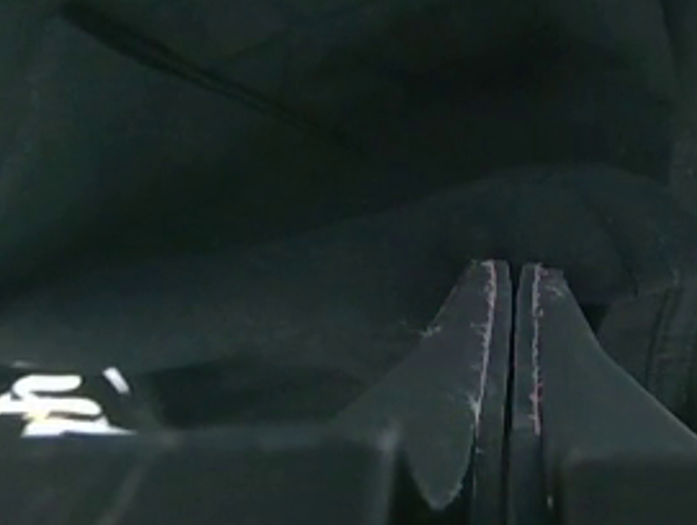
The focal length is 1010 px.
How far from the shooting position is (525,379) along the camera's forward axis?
9.7 centimetres

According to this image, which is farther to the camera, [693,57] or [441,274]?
[441,274]

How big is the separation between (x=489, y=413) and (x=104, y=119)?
19.9cm

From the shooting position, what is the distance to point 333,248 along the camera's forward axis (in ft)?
0.864

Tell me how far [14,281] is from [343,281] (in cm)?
9.4

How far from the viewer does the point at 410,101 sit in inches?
9.64

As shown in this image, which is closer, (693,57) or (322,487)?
(322,487)

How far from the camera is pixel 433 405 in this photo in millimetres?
91

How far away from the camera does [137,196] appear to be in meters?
0.277

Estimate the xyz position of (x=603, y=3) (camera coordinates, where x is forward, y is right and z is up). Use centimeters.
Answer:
(21.6, 5.6, 5.8)

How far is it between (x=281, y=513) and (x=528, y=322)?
0.269ft

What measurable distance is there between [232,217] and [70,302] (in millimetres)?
52

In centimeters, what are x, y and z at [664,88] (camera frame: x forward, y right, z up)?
(21.9, 7.1, 3.9)

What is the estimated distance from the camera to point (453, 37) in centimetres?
23.3

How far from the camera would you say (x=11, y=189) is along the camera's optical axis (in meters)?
0.285

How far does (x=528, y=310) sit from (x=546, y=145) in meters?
0.120

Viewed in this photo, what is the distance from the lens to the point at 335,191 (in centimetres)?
26.0

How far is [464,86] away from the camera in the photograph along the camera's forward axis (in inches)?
9.37

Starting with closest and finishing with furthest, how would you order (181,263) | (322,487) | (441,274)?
(322,487) < (441,274) < (181,263)

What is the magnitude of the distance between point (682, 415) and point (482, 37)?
11.2cm

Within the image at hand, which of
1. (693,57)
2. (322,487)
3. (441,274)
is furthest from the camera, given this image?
(441,274)

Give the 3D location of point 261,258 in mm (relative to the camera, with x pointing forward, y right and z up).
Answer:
(271, -22, 1)
